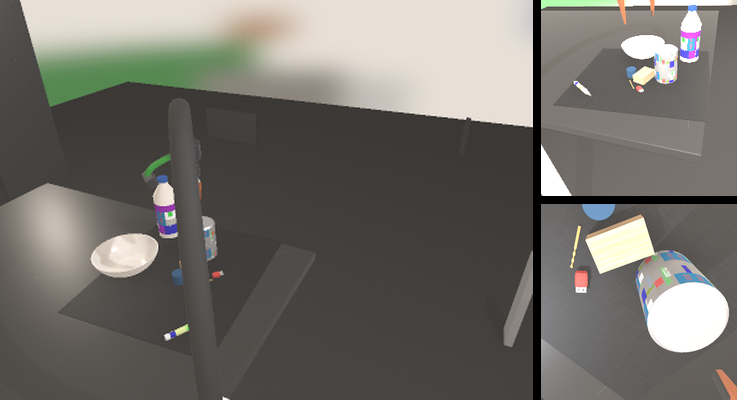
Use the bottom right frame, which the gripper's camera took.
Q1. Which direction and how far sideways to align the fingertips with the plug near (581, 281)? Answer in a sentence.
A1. The off-center distance of the plug near (581, 281) from the gripper centerline is 4.2cm left.

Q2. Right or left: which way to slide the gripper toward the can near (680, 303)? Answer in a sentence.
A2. The side of the gripper that the can near (680, 303) is on is the right.

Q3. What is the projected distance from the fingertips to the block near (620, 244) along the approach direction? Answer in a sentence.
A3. In the gripper's forward direction, the gap from the tips to the block near (620, 244) measures 18.0cm.

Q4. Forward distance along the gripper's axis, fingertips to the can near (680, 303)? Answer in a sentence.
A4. The forward distance from the fingertips along the approach axis to the can near (680, 303) is 9.6cm.

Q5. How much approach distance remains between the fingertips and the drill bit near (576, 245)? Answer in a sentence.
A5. The remaining forward travel before the fingers are even with the drill bit near (576, 245) is 20.1cm.

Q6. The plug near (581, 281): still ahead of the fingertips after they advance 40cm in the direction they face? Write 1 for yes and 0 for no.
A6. 0

